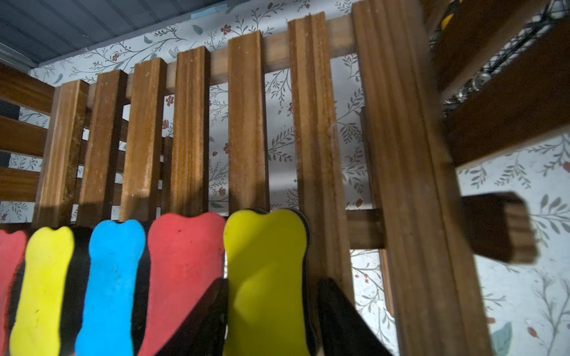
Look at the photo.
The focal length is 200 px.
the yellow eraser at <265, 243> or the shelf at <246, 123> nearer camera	the yellow eraser
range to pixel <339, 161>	0.107 meters
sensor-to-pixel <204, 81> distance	0.139 meters
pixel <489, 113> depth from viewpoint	0.073 meters
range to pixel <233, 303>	0.086 meters
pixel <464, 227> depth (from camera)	0.090 meters
